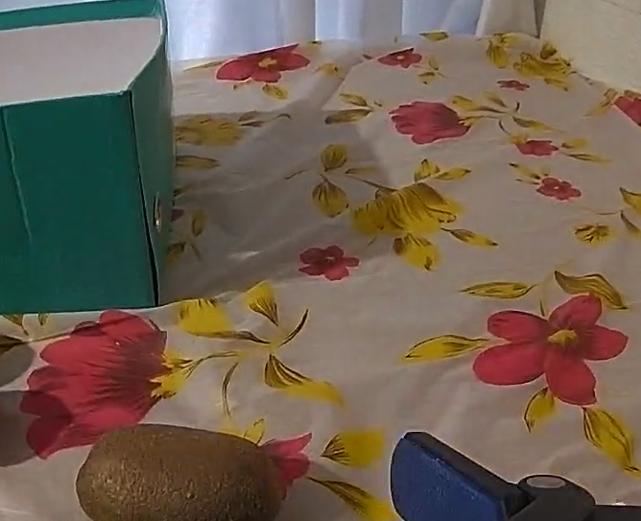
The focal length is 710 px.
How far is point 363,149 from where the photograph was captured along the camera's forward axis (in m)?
0.501

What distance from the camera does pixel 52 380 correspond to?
289 mm

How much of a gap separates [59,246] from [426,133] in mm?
309

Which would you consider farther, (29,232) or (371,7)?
(371,7)

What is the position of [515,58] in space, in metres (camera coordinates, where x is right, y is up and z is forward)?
(0.206, 0.202, 0.696)

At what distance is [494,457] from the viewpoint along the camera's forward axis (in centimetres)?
26.3

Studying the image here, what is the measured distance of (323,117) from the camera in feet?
1.789

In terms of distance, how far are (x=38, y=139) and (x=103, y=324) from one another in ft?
0.303

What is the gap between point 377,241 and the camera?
393mm

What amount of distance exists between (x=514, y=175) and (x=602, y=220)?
0.074 meters

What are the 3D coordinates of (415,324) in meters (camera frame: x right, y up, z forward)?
(0.045, -0.029, 0.333)

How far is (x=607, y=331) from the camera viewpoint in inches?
13.02

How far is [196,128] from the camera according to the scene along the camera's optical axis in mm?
531

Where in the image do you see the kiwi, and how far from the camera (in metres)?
[179,502], 0.203 metres

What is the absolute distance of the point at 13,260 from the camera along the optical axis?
0.303 meters

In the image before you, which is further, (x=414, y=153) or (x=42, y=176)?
(x=414, y=153)

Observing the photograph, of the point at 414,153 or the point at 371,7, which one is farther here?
the point at 371,7

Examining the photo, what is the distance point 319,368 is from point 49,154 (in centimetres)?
14.5
